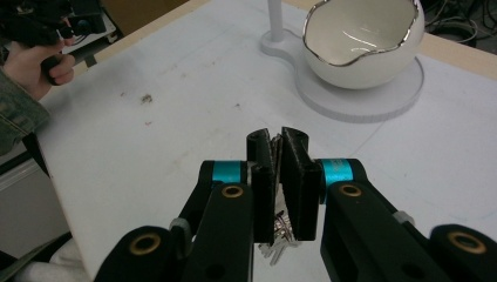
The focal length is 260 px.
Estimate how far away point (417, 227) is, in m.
0.242
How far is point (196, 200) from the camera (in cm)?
7.7
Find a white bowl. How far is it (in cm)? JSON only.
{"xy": [362, 33], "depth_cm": 35.1}
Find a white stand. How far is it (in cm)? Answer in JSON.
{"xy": [373, 105], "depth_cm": 31.5}
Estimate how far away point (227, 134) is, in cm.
34.4
